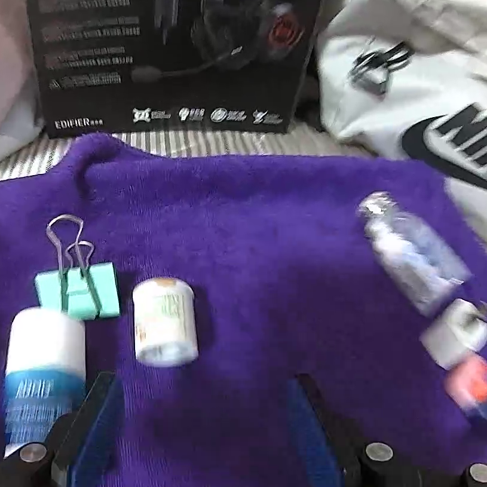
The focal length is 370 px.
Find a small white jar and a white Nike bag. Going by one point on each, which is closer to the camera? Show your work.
Small white jar: at (164, 322), depth ≈ 15.8 cm
White Nike bag: at (485, 112), depth ≈ 19.1 cm
Comparison: 15.8 < 19.1
Closer to the camera: small white jar
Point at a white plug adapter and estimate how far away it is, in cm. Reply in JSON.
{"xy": [456, 333], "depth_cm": 16.7}
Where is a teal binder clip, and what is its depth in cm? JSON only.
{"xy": [76, 288], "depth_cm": 17.6}
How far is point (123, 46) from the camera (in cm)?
21.4
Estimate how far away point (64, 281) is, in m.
0.17
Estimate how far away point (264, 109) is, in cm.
27.9
